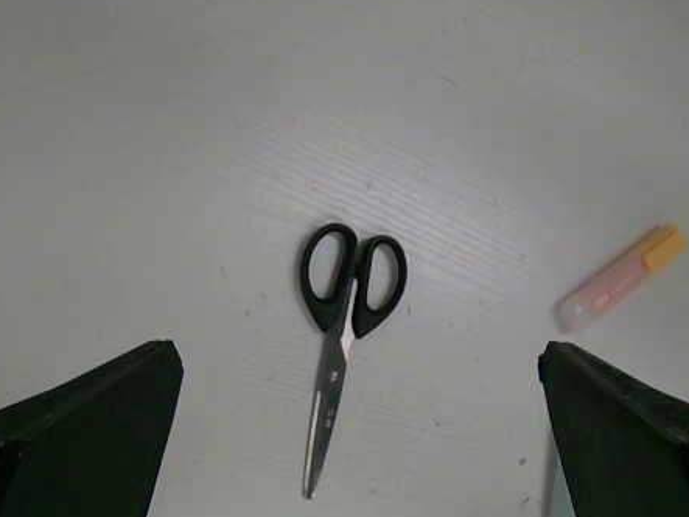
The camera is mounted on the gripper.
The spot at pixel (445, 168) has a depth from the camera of 38.1 centimeters.
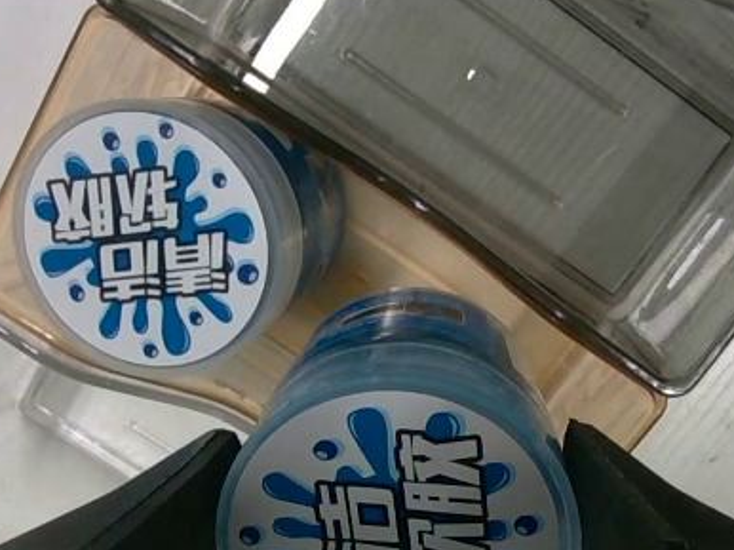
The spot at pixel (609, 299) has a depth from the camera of 22.6 centimeters.
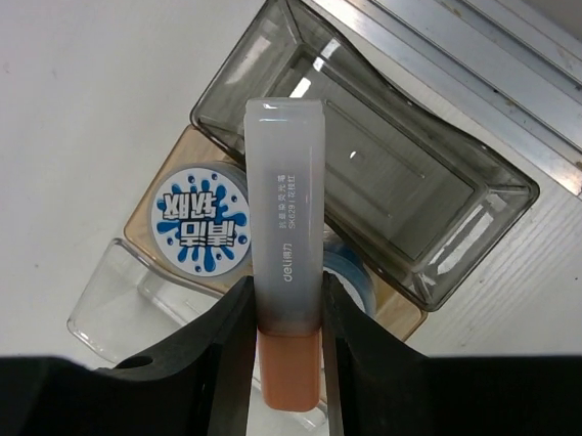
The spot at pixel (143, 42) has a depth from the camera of 28.5 centimeters.
